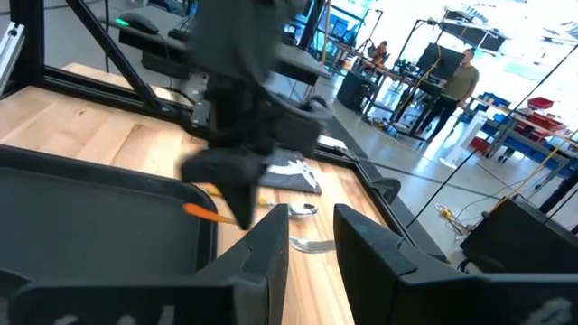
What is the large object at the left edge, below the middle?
It is a black tray.
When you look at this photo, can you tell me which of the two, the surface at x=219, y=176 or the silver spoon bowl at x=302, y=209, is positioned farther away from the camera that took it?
The silver spoon bowl at x=302, y=209 is the farther one.
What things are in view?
In view are a black tray, a spoon, a fork, a wooden tabletop, black robot grippers, a person in the background, and workshop benches with equipment.
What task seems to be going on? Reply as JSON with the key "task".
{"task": "a robot handling utensils on a table beside a tray"}
